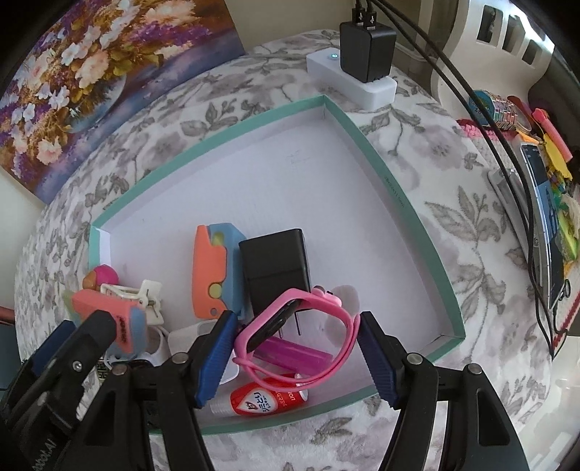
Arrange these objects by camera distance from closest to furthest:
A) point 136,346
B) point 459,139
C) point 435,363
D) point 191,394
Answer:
point 191,394
point 136,346
point 435,363
point 459,139

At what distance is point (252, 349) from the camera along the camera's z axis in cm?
11.6

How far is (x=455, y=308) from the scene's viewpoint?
0.117 m

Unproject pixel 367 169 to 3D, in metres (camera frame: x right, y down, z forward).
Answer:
(0.061, -0.071, 0.169)

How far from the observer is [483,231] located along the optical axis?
0.150m

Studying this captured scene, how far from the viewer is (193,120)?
0.228 meters

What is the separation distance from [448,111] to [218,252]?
0.312 m

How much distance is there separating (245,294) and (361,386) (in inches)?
4.24

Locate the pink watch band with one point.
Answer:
(301,326)

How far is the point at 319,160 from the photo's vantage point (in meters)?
0.183

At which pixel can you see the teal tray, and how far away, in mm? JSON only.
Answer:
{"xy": [406, 214], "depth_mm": 144}

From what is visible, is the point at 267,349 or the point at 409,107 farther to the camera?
the point at 409,107

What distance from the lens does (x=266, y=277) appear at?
135mm

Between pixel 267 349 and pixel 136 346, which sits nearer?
pixel 136 346

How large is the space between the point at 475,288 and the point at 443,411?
10.8 centimetres

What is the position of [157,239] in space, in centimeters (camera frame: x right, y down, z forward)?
(-13.4, -1.5, 18.9)

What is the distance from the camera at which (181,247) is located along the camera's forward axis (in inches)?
7.19

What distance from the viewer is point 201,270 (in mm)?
150

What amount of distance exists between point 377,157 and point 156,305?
8.24 inches
